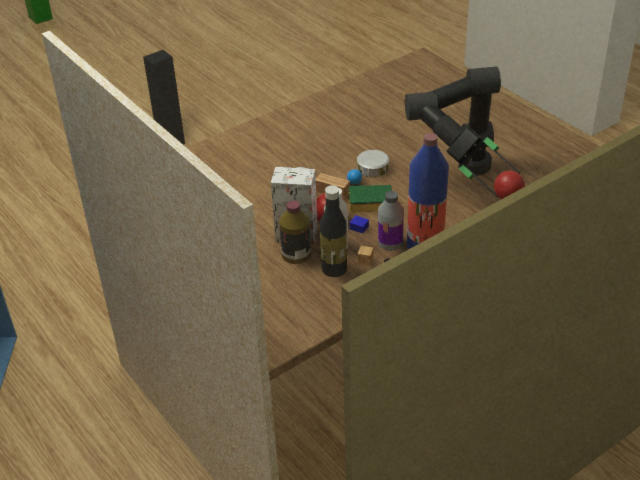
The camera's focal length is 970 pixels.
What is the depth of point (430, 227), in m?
2.23
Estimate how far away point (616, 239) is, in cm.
204.0
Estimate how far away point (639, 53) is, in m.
4.32
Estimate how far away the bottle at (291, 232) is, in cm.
224.1
